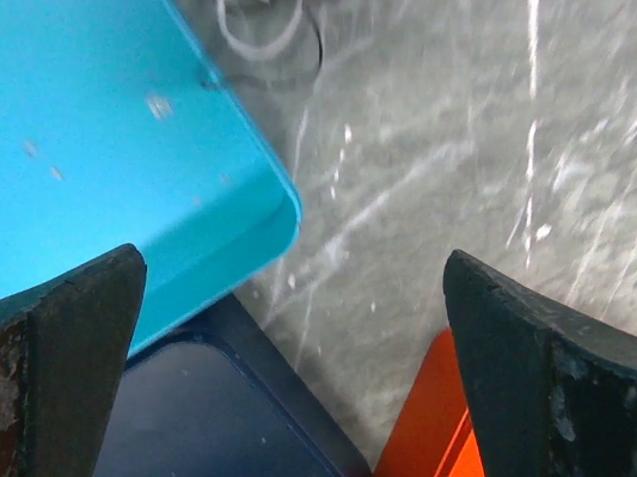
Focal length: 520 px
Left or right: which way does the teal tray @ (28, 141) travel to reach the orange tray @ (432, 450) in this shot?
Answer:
Right
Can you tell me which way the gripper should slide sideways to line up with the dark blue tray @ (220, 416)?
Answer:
Left
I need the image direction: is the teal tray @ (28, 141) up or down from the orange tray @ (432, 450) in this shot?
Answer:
Up
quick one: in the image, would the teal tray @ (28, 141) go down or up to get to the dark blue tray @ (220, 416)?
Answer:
Down
